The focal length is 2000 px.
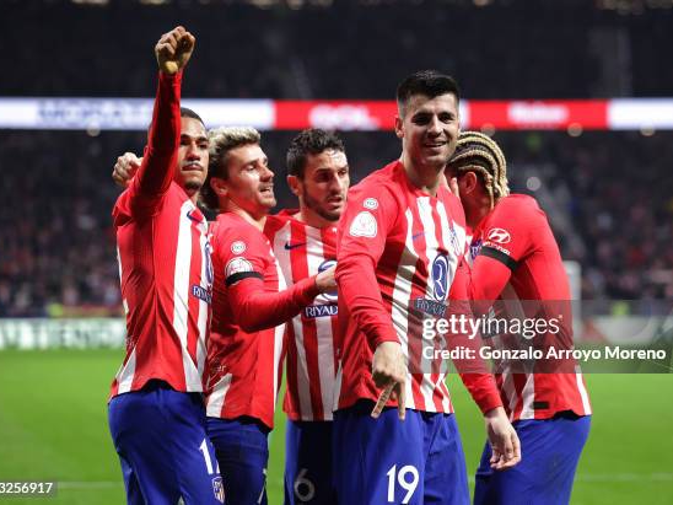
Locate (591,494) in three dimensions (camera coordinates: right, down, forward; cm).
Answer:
(214, 203, 1678)

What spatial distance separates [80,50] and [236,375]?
59431 mm

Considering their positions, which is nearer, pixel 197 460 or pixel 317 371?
pixel 197 460

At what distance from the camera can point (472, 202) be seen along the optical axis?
933 cm

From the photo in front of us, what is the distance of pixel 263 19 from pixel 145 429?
63101 mm

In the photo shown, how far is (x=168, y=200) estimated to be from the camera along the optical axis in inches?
327

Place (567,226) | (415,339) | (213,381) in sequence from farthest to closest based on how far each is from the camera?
(567,226)
(213,381)
(415,339)

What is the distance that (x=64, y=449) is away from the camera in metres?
20.9

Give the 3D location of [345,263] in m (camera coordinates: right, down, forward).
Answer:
(0.03, 0.04, 7.03)

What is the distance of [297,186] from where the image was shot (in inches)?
409

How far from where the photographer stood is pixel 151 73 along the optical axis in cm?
6807

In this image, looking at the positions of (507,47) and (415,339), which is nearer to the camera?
(415,339)

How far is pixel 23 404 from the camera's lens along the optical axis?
90.4ft

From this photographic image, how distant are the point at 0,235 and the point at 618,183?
21.7 metres

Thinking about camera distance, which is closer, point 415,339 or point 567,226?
point 415,339

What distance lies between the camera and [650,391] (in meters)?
32.5

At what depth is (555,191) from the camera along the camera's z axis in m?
67.5

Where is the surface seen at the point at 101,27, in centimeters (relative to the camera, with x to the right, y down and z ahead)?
(-816, -780, 6939)

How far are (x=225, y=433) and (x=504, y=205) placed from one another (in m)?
1.65

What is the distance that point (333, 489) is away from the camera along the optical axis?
946 cm

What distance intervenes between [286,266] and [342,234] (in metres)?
2.79

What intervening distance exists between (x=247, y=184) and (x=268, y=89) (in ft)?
191

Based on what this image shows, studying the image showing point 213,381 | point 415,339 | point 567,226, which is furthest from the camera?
point 567,226
